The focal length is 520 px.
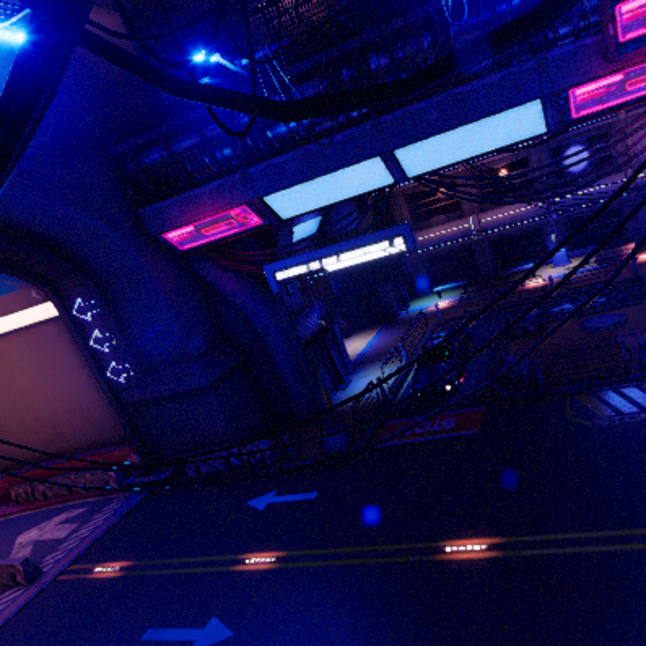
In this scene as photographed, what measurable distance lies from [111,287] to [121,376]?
13.1ft

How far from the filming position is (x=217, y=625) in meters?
13.0

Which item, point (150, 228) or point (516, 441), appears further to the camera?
point (150, 228)

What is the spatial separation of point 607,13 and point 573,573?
13.6 metres

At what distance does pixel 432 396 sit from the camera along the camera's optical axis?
70.9ft

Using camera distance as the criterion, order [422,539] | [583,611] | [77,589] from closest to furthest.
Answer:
[583,611]
[422,539]
[77,589]

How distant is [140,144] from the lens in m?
20.4

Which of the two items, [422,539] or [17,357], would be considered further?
[17,357]

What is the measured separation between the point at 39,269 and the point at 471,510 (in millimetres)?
18649

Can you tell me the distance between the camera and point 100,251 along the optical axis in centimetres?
2120

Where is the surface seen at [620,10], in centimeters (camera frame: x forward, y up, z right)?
(1304, 777, 752)

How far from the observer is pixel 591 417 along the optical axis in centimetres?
1545

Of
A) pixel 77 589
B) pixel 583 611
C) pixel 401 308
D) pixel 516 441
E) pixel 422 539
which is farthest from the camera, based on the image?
pixel 401 308

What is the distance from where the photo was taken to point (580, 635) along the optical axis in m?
8.62

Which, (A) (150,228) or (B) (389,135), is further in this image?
(A) (150,228)

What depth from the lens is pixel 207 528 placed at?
18.0 m

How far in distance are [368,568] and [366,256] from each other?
932cm

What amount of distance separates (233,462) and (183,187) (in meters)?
10.7

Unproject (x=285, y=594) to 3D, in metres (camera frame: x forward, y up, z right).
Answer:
(13.08, -7.09, -0.94)

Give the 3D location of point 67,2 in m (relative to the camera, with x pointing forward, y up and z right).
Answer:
(3.92, 2.03, -1.59)

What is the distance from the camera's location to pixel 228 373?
2296cm

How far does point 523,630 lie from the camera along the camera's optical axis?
9.22 m

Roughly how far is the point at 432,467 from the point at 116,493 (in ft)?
49.7
